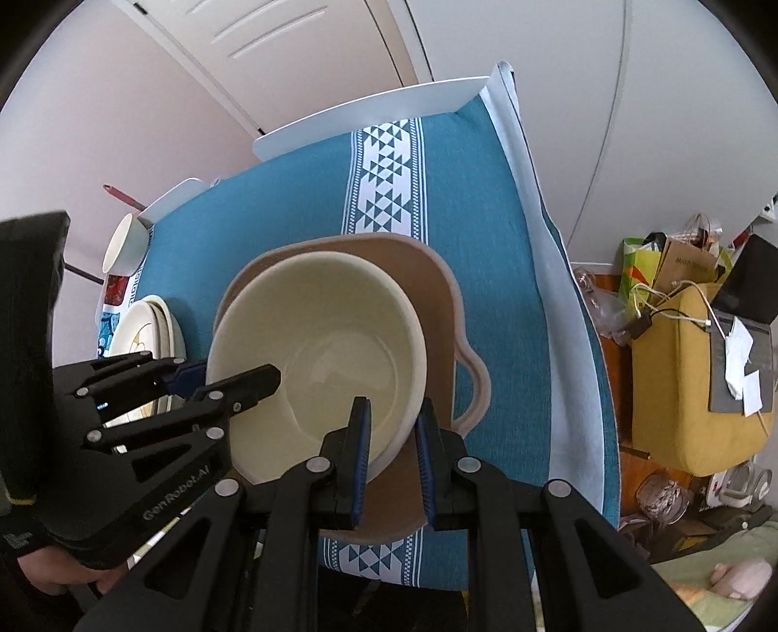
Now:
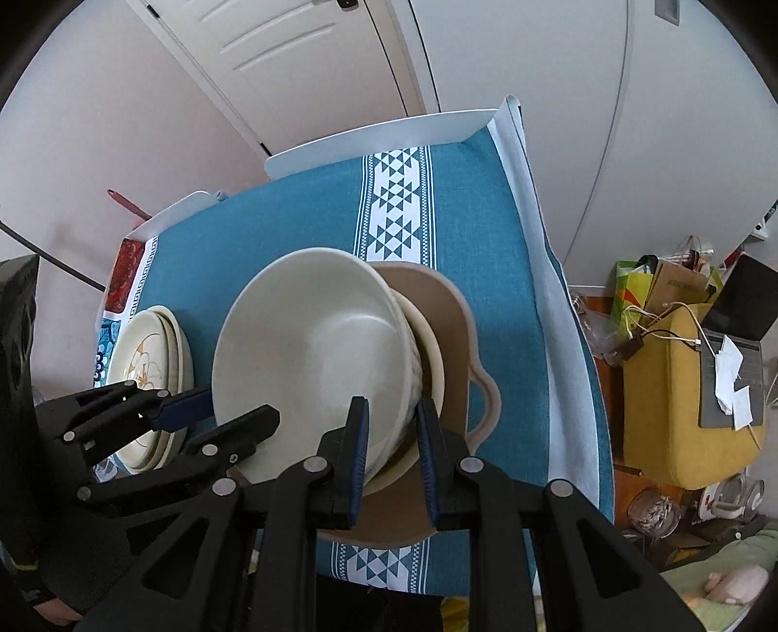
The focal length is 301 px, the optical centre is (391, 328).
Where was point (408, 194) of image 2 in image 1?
[398, 167]
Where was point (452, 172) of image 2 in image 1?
[444, 143]
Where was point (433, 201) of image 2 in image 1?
[424, 173]
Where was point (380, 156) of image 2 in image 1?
[370, 130]
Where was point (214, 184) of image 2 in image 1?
[211, 172]
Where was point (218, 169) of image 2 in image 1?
[216, 156]
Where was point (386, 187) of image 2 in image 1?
[375, 161]
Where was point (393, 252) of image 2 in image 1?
[382, 226]
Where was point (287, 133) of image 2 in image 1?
[282, 115]
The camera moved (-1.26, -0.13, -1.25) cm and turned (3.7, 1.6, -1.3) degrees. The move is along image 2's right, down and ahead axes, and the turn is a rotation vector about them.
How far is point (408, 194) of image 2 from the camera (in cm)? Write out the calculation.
Match in image 1: (398, 167)
Lens distortion: too large to triangulate
Estimated depth ≈ 25.4 cm
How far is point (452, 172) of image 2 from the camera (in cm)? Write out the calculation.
Match in image 1: (444, 143)
Lens distortion: too large to triangulate
Estimated depth ≈ 24.7 cm
